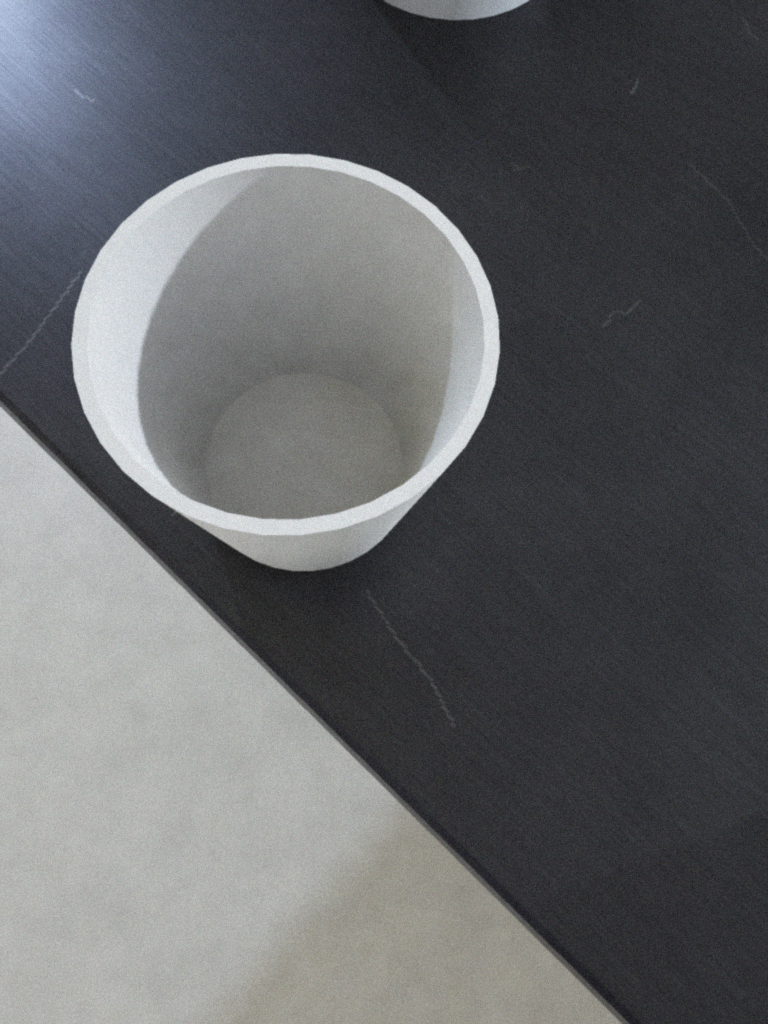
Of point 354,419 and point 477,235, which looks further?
point 477,235

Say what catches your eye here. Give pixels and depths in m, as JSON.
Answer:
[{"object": "cup", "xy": [286, 353], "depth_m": 0.252}]

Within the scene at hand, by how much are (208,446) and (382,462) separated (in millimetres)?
47

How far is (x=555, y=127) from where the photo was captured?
294 mm

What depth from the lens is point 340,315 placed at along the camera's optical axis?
23.6cm

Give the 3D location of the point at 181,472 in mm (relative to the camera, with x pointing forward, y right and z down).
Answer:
(224, -48, -9)

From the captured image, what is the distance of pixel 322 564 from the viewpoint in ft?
0.769

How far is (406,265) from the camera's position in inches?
8.24

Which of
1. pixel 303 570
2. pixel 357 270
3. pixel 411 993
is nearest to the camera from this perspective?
pixel 357 270

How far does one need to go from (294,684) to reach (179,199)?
11.9cm

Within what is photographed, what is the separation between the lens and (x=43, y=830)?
3.331ft

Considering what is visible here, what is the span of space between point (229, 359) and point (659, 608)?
0.130 metres

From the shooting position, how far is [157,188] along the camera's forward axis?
282 mm

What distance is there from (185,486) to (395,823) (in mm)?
884

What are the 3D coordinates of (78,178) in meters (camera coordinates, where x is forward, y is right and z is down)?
(0.282, -0.092, -0.100)

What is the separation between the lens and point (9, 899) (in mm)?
993

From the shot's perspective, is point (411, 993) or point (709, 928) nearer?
point (709, 928)

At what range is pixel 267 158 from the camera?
0.197m
